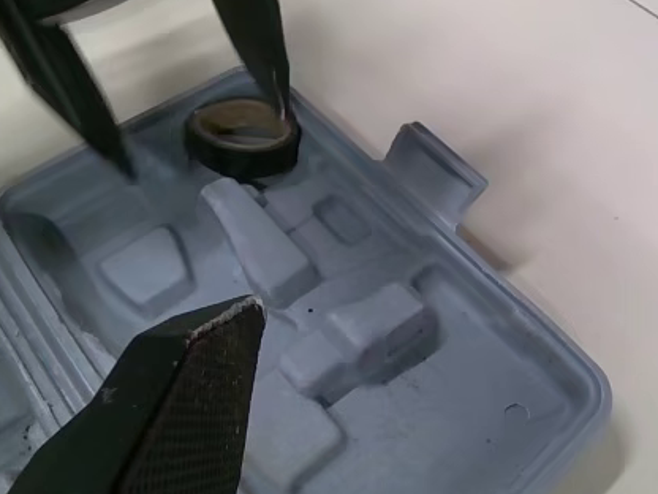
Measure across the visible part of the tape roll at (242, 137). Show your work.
True size ≈ 4.5 cm
Opposite edges: (188, 118), (296, 157)
Apparent size = √((296 − 188)² + (157 − 118)²) = 115 px
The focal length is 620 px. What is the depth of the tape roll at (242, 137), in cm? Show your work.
Depth = focal length × true size ÷ apparent size = 620 × 4.5 ÷ 115 = 24.3 cm
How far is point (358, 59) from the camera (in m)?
0.292
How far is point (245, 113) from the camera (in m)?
0.250
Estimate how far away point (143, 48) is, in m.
0.292
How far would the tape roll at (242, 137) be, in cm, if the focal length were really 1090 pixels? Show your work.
Depth = focal length × true size ÷ apparent size = 1090 × 4.5 ÷ 115 = 42.7 cm
